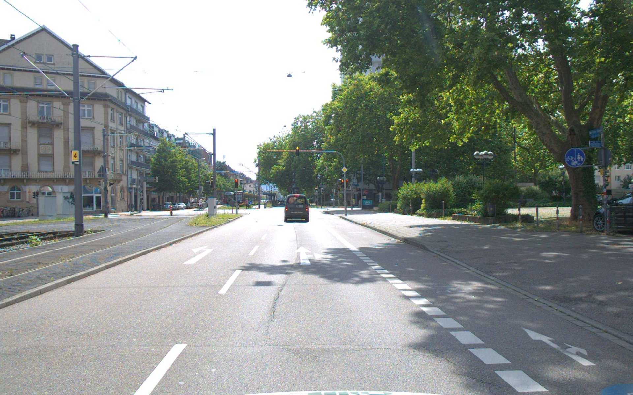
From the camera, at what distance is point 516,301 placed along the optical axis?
314 inches

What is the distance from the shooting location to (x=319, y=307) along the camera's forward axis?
291 inches

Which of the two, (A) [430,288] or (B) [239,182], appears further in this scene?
(B) [239,182]

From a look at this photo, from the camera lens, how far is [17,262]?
41.8 ft

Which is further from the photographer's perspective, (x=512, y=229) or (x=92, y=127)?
(x=92, y=127)

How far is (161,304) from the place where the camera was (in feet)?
24.6

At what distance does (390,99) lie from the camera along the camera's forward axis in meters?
59.4

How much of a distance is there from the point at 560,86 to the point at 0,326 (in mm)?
23305

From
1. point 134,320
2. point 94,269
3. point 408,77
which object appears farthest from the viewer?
point 408,77

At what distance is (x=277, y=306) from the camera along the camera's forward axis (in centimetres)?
746

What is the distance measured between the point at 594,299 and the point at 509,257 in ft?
16.8

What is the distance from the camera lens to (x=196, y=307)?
7.33 metres

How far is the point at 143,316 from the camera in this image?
266 inches

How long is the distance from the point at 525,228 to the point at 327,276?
543 inches

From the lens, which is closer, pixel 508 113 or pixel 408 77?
pixel 408 77

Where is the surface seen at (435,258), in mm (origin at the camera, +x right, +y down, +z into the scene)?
(3022, 1631, 14122)

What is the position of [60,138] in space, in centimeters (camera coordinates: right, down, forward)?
(-3552, -726, 7226)

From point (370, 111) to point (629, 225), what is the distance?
144ft

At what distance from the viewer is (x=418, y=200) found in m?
42.5

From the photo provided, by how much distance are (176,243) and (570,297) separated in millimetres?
13242

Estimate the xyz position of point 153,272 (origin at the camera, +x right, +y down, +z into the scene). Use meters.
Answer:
(-3.46, 1.54, 10.94)

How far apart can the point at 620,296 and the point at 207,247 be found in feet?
39.1

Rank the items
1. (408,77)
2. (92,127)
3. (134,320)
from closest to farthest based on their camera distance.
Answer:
(134,320)
(408,77)
(92,127)
